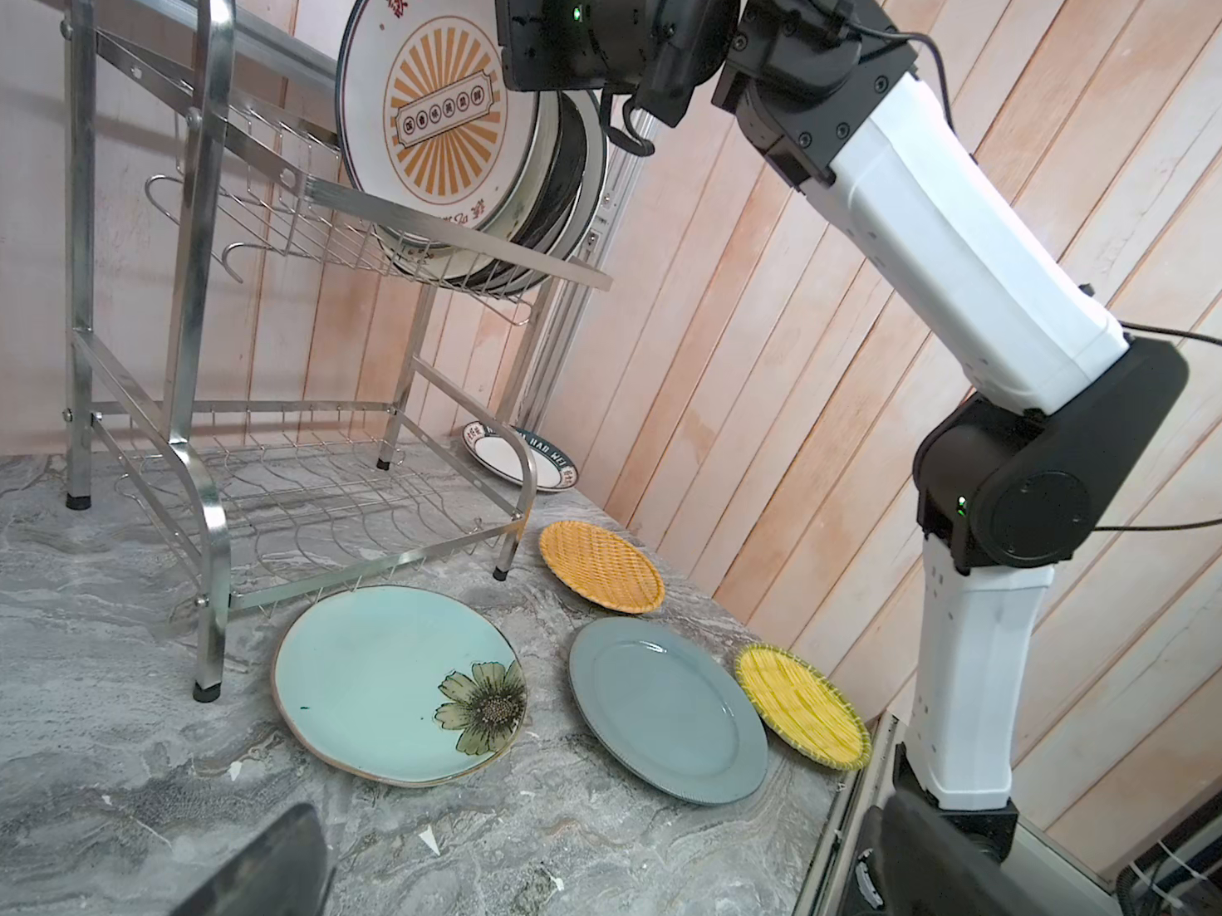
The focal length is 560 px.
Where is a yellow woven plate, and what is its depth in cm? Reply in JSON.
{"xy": [591, 558], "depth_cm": 74.7}
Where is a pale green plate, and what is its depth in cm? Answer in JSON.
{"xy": [370, 651], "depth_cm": 46.4}
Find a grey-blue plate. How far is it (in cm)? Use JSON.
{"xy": [669, 710], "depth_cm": 57.9}
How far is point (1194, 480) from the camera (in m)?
0.592
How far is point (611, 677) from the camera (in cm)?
57.4
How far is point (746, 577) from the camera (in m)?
0.881
